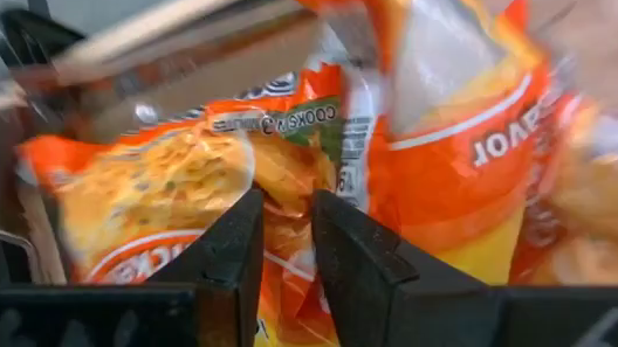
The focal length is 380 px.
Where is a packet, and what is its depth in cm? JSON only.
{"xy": [460, 67], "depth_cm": 9.4}
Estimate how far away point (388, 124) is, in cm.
10.0
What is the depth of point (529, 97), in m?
0.096
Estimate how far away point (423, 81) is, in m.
0.094
